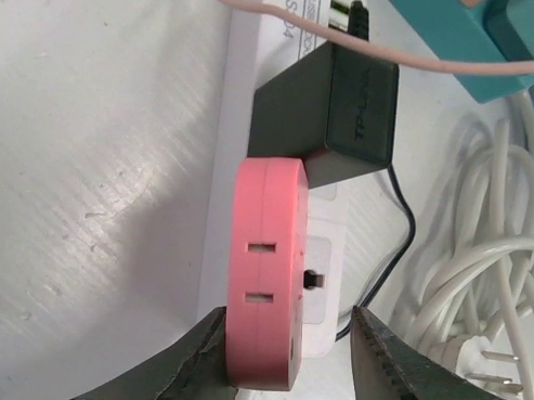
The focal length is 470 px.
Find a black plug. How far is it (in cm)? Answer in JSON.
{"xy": [323, 108], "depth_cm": 13.0}
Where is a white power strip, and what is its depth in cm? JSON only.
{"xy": [260, 57], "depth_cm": 17.0}
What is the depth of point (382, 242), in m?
0.242
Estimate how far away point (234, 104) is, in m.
0.184
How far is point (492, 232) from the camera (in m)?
0.244
